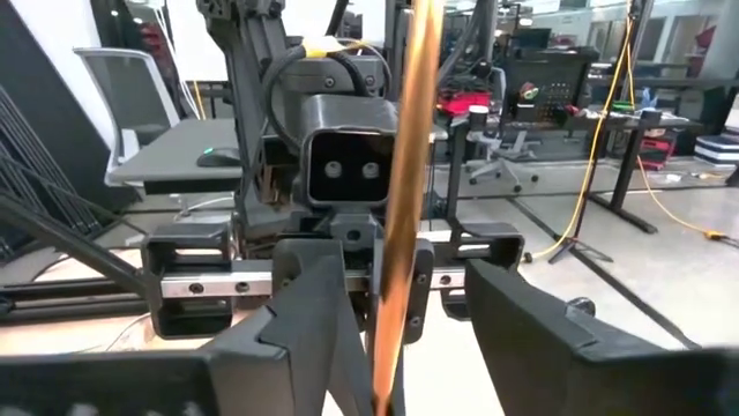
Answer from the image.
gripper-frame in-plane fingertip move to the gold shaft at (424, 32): 0 millimetres right, 63 millimetres up
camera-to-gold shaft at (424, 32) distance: 85 millimetres
